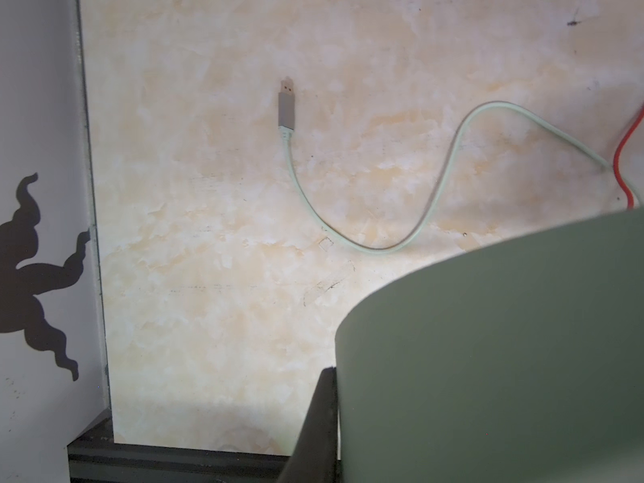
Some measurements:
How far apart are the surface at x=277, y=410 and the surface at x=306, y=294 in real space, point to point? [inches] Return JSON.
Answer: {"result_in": 5.2}
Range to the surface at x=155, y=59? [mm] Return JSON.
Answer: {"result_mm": 321}
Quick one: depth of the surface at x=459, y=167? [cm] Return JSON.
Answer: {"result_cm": 25.9}
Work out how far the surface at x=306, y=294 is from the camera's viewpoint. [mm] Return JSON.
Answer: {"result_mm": 304}
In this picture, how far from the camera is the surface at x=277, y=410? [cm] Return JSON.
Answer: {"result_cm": 32.3}
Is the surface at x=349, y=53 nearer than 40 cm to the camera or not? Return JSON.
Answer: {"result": true}
